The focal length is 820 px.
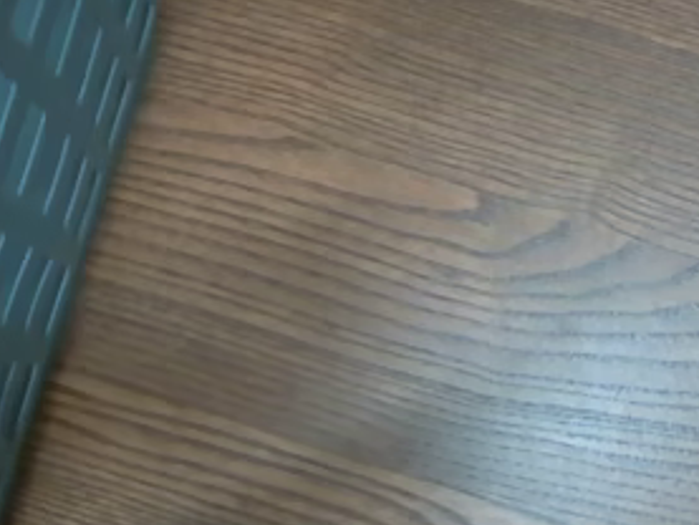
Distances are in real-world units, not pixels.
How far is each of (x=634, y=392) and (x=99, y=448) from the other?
0.222 metres

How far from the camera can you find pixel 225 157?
0.359 m

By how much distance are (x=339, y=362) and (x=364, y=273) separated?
0.127 feet

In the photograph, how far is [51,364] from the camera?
34.4cm

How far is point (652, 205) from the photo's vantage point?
348 millimetres

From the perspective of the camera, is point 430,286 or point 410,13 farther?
point 410,13

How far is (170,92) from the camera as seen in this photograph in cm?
36.6

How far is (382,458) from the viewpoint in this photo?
0.333 m

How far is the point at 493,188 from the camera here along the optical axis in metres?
0.352

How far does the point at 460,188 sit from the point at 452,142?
20 millimetres

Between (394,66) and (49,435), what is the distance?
213 mm

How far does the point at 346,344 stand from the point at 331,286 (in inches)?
1.00

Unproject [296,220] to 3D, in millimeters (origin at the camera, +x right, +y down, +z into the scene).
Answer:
(-22, -17, 353)

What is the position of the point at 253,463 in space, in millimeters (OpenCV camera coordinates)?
(-39, 82, 335)

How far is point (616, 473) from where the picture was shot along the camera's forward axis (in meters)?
0.327

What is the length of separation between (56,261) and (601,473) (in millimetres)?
229

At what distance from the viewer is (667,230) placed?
34.5cm

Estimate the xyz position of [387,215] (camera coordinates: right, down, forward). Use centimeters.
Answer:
(1.7, -1.9, 35.2)

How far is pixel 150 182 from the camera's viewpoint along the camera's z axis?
0.358 meters

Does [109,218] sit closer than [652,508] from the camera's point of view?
No

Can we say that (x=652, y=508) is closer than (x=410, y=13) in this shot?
Yes
